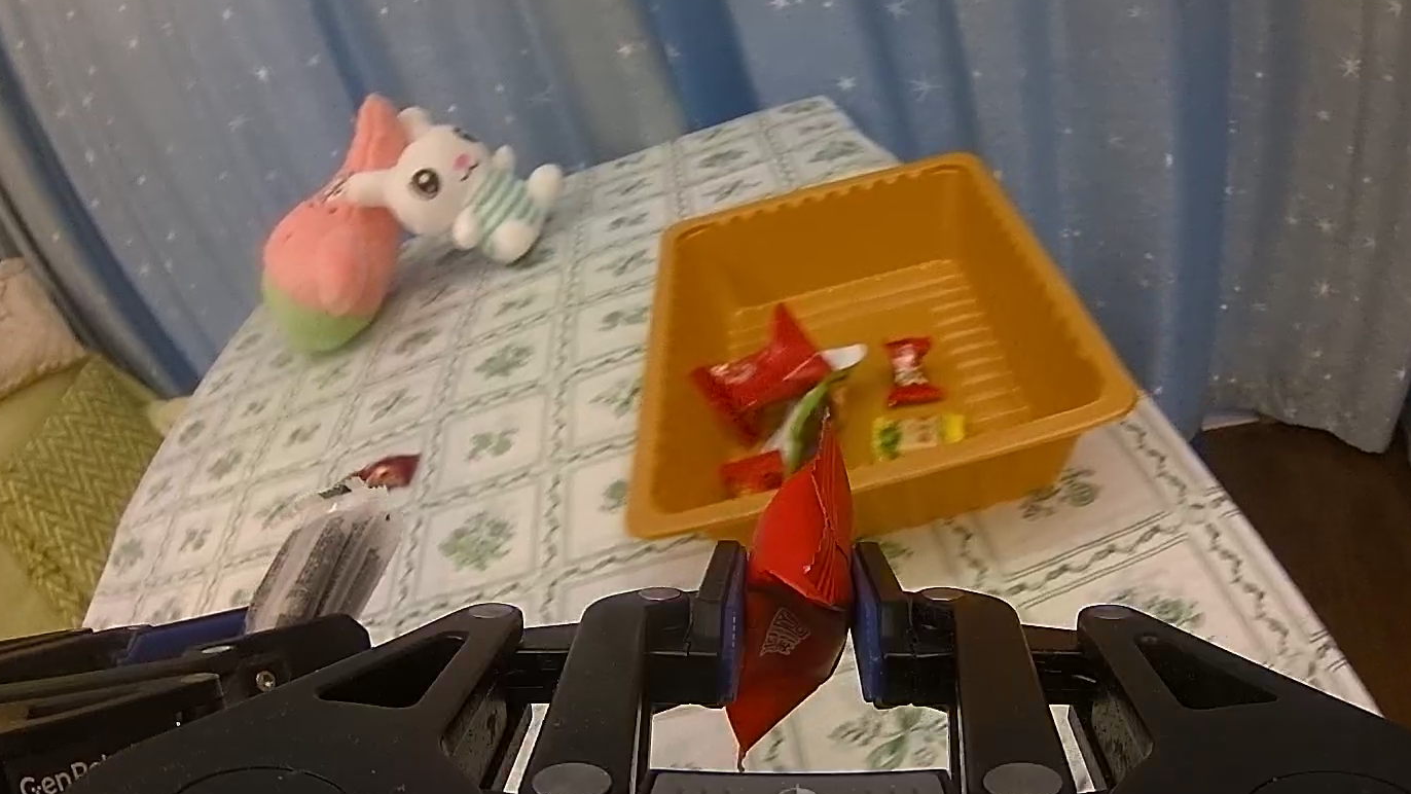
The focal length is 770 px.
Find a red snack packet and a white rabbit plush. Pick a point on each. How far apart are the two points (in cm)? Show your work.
Red snack packet: at (789, 367), depth: about 39.9 cm
White rabbit plush: at (446, 182), depth: about 62.6 cm
Difference in the image plane: about 35.2 cm
Depth difference = 62.6 - 39.9 = 22.7 cm
Distance = sqrt(difference in the image plane^2 + depth difference^2) = sqrt(35.2^2 + 22.7^2) = 41.9 cm
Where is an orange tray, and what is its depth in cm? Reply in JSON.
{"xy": [903, 252], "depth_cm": 50.6}
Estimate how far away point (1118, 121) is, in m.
0.834
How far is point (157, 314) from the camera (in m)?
1.135
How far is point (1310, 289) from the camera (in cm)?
102.4
